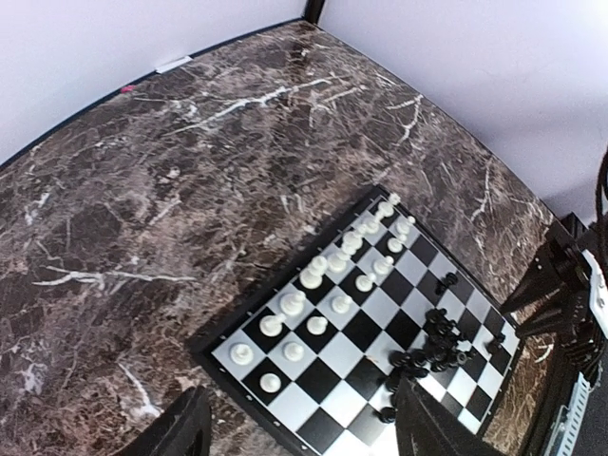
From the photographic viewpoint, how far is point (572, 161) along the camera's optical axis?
46.2cm

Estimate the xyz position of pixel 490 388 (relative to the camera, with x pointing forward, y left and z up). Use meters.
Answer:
(0.287, -0.216, -0.175)

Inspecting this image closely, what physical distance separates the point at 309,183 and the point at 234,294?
15.8 centimetres

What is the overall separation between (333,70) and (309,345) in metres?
0.447

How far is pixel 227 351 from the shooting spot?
255 mm

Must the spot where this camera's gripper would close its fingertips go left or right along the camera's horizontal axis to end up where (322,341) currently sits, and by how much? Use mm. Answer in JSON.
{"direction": "right", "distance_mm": 21}

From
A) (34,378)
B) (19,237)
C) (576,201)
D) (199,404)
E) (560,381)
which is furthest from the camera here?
(576,201)

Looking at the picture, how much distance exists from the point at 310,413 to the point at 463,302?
0.210 metres

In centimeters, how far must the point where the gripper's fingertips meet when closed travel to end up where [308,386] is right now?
18.2

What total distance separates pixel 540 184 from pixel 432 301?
45.2cm

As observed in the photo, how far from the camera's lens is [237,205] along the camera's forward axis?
0.344m

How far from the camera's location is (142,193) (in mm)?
324

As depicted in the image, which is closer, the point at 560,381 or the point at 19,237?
the point at 19,237

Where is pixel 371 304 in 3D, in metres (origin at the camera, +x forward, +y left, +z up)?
(0.305, -0.074, -0.073)

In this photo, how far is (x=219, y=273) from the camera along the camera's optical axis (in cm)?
30.4

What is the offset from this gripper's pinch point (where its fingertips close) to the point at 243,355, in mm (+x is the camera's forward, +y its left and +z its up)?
(161, 45, -50)

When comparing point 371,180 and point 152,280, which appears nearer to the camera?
point 152,280

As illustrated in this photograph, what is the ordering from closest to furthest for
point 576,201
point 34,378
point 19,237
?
1. point 34,378
2. point 19,237
3. point 576,201

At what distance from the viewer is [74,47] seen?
0.302 m

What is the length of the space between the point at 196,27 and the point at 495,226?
56.6 centimetres

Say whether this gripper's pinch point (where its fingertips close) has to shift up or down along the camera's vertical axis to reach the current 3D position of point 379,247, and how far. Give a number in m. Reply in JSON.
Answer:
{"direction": "up", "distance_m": 0.035}

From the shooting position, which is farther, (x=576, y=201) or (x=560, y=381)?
(x=576, y=201)

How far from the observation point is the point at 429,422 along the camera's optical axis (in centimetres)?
6.6

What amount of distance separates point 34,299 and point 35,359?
5.9cm

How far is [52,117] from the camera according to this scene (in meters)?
0.342

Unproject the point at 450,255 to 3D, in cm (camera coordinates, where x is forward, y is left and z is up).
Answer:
(36.0, -18.5, -3.1)

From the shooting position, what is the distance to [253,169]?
0.371 metres
